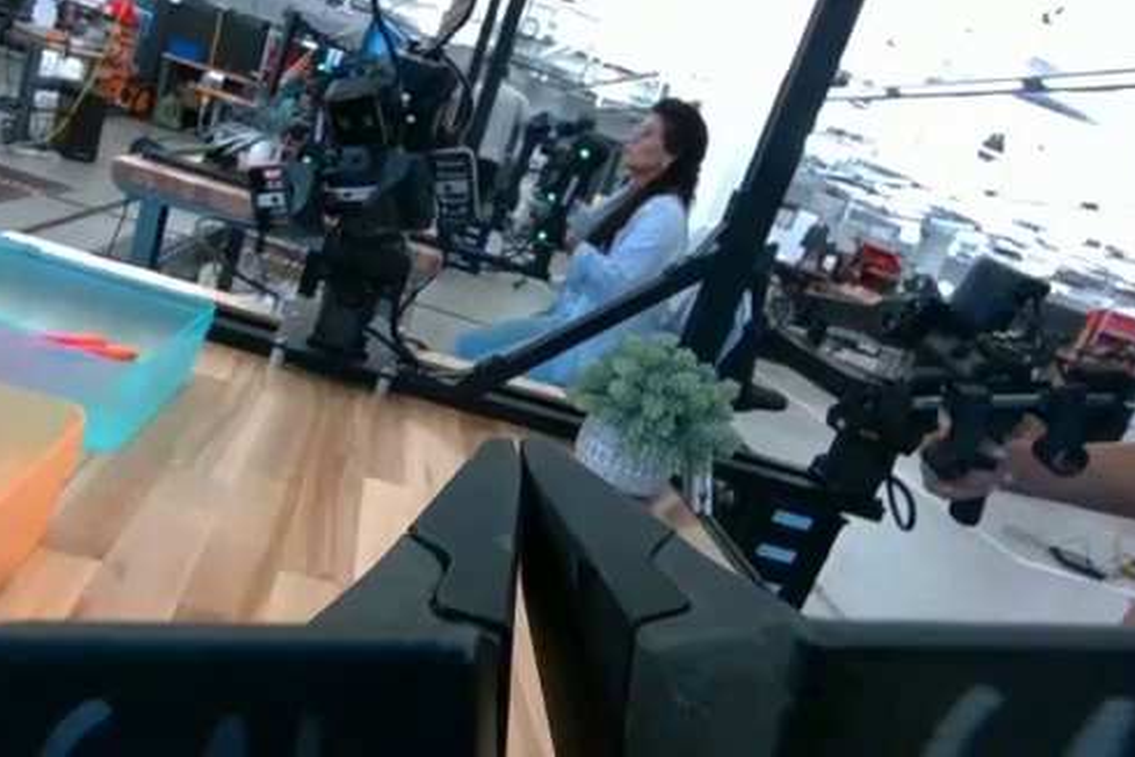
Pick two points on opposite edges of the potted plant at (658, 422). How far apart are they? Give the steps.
Physical span: about 14.1 cm
Endpoints: (585, 367), (712, 464)
Span in pixels = sqrt((712 - 585)^2 + (464 - 367)^2) = 160 px
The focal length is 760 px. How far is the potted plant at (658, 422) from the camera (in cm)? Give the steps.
Depth = focal length * physical span / span in pixels = 760 * 14.1 / 160 = 67.0 cm
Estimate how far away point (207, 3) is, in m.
4.37
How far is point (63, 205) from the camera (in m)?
3.99
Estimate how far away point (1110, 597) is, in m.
3.76
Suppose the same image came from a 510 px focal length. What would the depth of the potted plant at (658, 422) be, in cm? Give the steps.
Depth = focal length * physical span / span in pixels = 510 * 14.1 / 160 = 44.9 cm
